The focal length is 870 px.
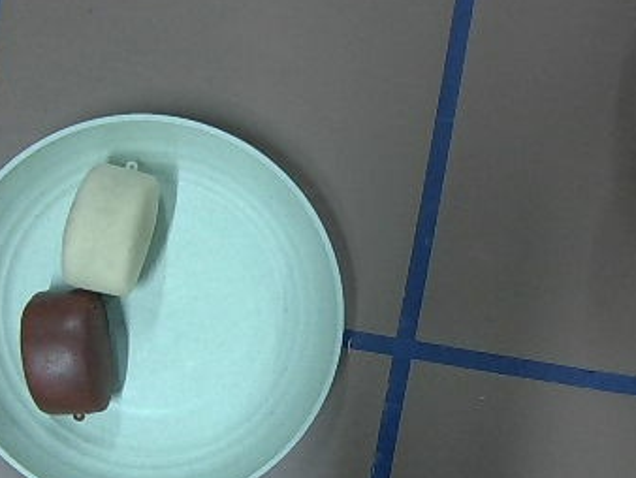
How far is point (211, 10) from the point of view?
460mm

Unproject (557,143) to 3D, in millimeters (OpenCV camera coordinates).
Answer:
(127, -50, 463)

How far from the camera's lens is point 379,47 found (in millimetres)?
461

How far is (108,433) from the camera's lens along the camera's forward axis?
0.46 meters

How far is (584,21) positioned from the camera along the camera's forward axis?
46.1 cm

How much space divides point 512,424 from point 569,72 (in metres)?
0.19

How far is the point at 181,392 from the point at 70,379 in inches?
2.38

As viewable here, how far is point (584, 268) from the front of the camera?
464 mm

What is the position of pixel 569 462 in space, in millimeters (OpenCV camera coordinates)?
(136, 121, 467)

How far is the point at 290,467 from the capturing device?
466 millimetres

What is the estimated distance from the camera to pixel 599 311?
46.5 centimetres

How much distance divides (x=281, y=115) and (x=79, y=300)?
0.14m

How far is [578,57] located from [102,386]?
0.30 meters

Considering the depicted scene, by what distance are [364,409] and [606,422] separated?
131 mm

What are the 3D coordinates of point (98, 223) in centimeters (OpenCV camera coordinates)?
(-10.8, -0.8, 43.1)

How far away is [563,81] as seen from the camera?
0.46 meters

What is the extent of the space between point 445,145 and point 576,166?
7.1 cm

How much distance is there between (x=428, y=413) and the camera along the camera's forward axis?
0.47 metres
